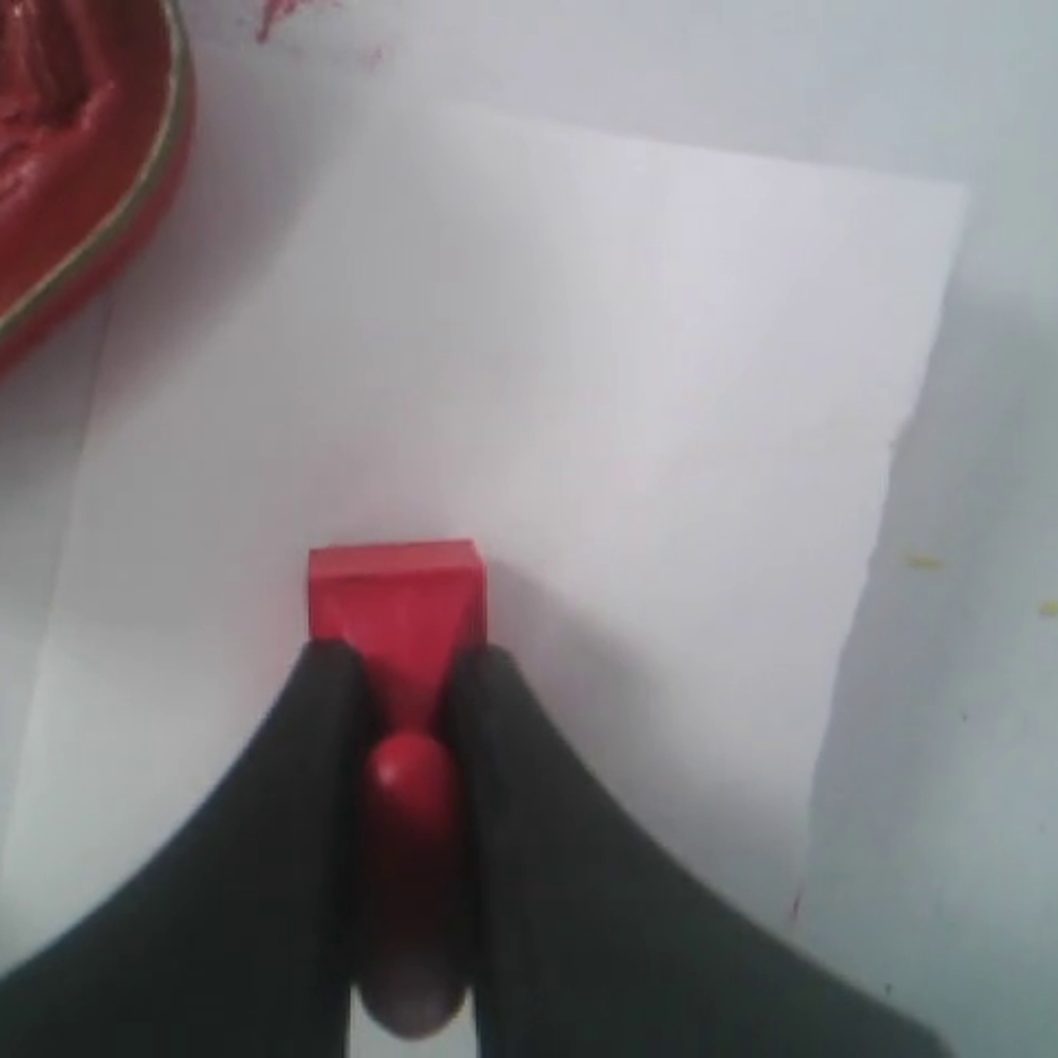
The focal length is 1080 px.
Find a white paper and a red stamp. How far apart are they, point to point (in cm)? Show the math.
White paper: at (620, 375), depth: about 15.4 cm
Red stamp: at (397, 602), depth: about 11.8 cm
Gap in the image plane: about 4.2 cm
Depth gap = 15.4 - 11.8 = 3.6 cm
Total distance = sqrt(gap in the image plane^2 + depth gap^2) = sqrt(4.2^2 + 3.6^2) = 5.5 cm
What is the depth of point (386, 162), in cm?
14.9
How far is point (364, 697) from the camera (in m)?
0.12
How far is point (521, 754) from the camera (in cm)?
9.1
